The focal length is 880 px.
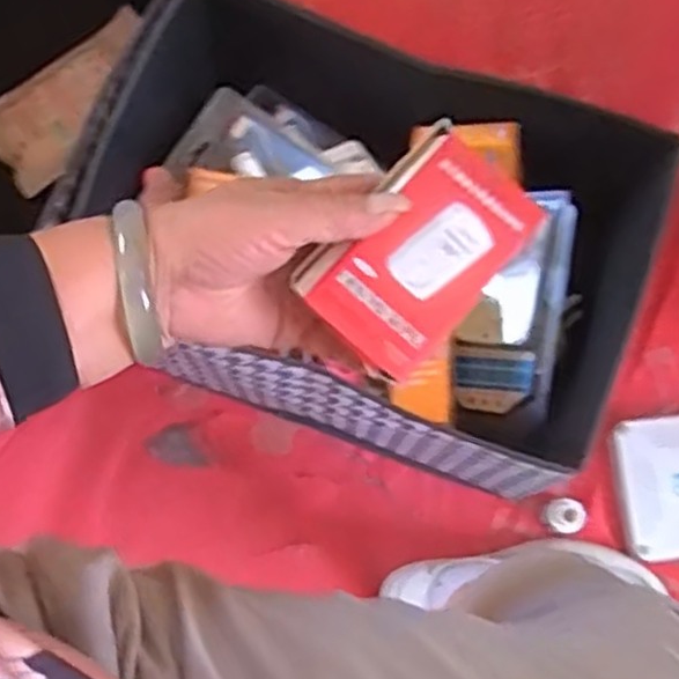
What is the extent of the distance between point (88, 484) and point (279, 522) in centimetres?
17.6

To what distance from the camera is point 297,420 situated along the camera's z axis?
0.818m

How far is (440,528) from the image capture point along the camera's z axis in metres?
0.784

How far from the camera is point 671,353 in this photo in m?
0.828

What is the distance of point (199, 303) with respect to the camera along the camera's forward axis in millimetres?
404

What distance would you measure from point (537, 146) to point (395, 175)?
1.222ft

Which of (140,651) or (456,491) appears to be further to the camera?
(456,491)

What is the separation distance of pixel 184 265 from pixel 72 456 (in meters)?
0.457

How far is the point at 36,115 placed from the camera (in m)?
0.864

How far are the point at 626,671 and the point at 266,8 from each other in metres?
0.584

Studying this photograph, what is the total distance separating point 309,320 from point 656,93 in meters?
0.669

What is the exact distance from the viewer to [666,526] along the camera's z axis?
0.782 meters

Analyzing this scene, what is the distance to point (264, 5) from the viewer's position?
729 mm

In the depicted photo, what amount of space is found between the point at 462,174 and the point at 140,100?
47.7 centimetres

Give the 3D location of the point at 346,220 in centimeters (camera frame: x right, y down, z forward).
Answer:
(0.3, -5.1, 38.6)

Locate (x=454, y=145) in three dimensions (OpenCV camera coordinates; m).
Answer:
(0.052, -0.087, 0.410)

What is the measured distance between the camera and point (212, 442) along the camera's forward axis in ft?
2.626

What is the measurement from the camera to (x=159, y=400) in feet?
2.682

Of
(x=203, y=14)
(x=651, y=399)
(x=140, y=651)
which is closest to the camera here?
(x=140, y=651)

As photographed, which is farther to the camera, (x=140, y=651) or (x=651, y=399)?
(x=651, y=399)

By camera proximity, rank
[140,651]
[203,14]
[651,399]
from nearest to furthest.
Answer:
[140,651]
[203,14]
[651,399]

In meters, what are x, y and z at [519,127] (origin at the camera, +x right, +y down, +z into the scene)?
(0.147, -0.172, 0.742)
